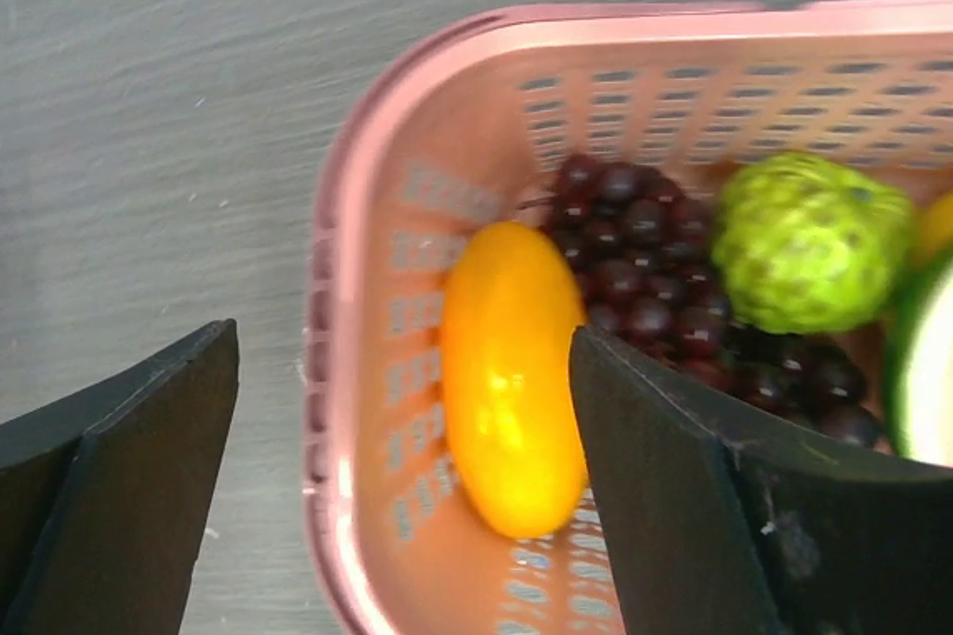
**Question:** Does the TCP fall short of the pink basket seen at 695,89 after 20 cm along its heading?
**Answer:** No

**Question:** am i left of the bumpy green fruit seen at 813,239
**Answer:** Yes

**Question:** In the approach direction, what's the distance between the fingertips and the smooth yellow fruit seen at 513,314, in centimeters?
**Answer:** 5.0 cm

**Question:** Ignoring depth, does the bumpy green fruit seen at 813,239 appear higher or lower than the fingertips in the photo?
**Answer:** Higher

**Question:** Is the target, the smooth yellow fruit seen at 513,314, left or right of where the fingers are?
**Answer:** Right

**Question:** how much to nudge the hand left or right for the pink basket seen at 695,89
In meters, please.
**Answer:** Right 0.092 m

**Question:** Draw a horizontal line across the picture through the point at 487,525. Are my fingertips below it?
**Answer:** No

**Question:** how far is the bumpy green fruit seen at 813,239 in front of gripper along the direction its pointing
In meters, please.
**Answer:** 0.075 m

